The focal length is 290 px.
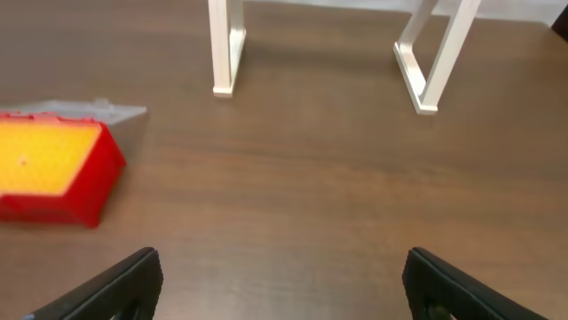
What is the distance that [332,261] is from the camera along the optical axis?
271mm

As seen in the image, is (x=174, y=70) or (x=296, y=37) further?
(x=296, y=37)

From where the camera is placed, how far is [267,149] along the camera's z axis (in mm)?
350

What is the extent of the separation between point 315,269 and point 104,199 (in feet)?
0.72

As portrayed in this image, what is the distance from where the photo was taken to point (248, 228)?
0.29 meters

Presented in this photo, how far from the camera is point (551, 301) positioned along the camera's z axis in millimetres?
259

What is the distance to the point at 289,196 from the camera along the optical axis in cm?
31.2

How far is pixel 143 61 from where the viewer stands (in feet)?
1.45

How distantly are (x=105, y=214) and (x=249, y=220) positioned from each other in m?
0.14

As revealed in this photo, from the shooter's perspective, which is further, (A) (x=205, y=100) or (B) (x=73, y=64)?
(B) (x=73, y=64)

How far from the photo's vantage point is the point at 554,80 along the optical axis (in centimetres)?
47.8

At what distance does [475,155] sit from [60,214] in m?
0.46

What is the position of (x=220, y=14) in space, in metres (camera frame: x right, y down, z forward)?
(-0.071, -0.172, 0.339)

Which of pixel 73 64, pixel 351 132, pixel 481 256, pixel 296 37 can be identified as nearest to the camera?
pixel 481 256

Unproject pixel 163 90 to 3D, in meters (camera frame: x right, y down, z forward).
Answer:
(-0.164, -0.100, 0.405)

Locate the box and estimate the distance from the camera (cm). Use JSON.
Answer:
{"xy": [53, 173], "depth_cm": 24.5}

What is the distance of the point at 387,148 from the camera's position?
1.191 ft

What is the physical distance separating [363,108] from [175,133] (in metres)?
0.25
